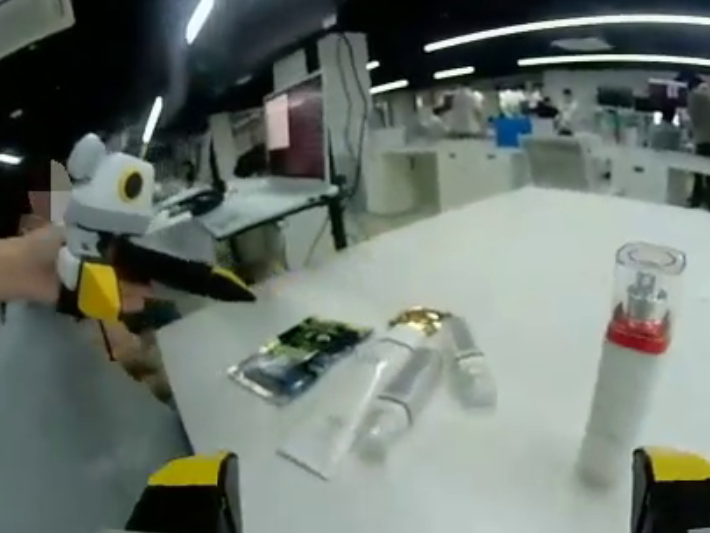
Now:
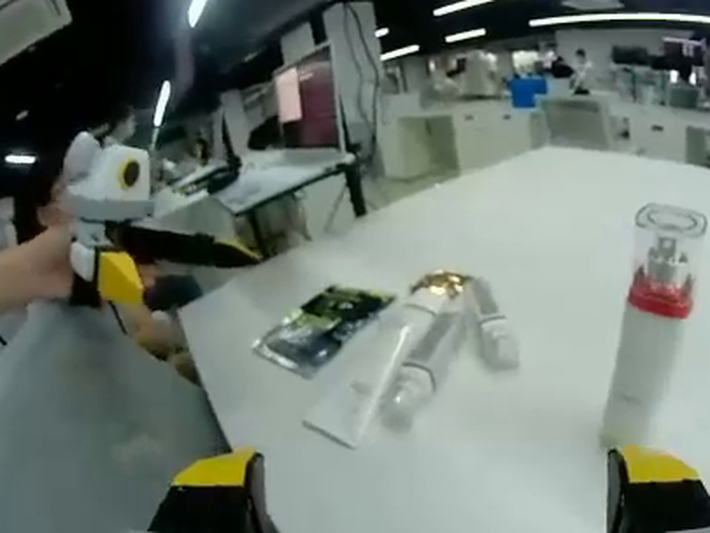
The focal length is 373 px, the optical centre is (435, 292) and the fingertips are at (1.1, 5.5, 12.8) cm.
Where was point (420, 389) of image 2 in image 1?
[396, 423]
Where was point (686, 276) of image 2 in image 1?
[664, 311]
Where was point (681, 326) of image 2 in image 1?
[659, 361]
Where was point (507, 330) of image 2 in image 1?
[484, 367]
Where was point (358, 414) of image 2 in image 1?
[332, 446]
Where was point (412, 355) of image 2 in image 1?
[389, 388]
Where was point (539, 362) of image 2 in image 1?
[515, 400]
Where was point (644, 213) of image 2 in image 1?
[624, 251]
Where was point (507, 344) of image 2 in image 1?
[484, 381]
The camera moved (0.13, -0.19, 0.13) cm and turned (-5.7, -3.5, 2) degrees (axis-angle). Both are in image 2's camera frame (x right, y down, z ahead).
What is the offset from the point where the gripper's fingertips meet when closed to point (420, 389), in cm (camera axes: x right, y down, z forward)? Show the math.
Match in image 1: (396, 423)
Lens distortion: small
With the camera's turn undone = (396, 423) rotated by (5.7, 3.5, -2) degrees = (424, 383)
Shift in y = 383 − 389 = -6 px, too small to triangulate
Depth ≈ 30.1 cm
Right of the camera ≈ -1.3 cm
Down from the camera ≈ 8.0 cm
Offset = (right, down, depth) − fingertips = (-1.3, 8.0, 30.1) − (1.1, 5.5, 12.8) = (-2.4, 2.5, 17.3) cm
Would closing now pinch that exact spot? no
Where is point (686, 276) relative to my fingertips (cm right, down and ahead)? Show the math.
Match in image 1: (664, 311)
Lens distortion: too large to triangulate
Depth ≈ 16.2 cm
Right of the camera ≈ 13.0 cm
Down from the camera ≈ -0.9 cm
Offset = (right, down, depth) − fingertips = (13.0, -0.9, 16.2) − (1.1, 5.5, 12.8) = (11.9, -6.4, 3.4) cm
Would closing now pinch that exact spot? no
